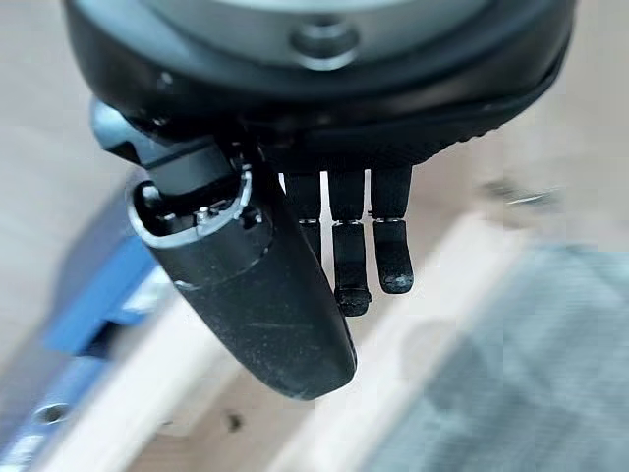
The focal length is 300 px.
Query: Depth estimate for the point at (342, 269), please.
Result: 13.7 cm
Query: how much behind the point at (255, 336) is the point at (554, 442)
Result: 30.7 cm
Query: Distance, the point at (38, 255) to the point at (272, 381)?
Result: 54.9 cm
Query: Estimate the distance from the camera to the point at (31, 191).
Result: 41.8 cm
